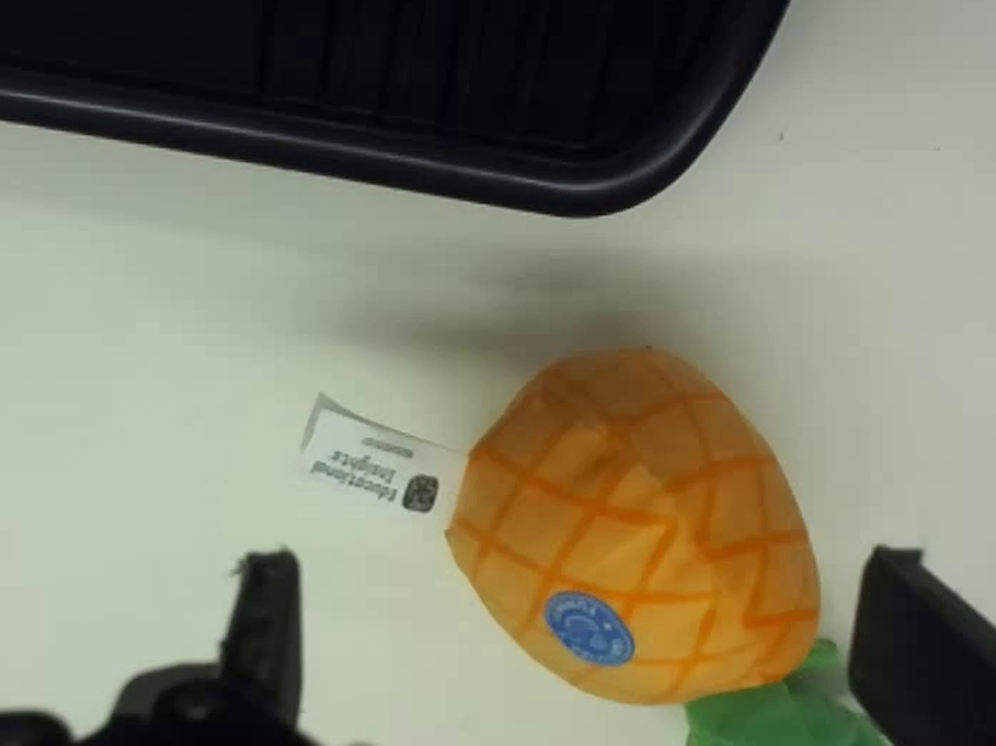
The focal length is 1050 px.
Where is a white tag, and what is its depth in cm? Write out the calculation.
Pixel: (375, 462)
Endpoints: (365, 502), (395, 431)
Apparent size = sqrt((395 - 365)^2 + (502 - 431)^2) = 77 px
Actual size ≈ 2.5 cm
Distance = focal length * actual size / apparent size = 1050 * 2.5 / 77 = 34.1 cm
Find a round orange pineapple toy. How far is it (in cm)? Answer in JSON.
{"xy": [630, 548], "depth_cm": 22.1}
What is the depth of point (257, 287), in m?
0.315
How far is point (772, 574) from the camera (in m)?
0.233
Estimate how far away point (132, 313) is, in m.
0.322
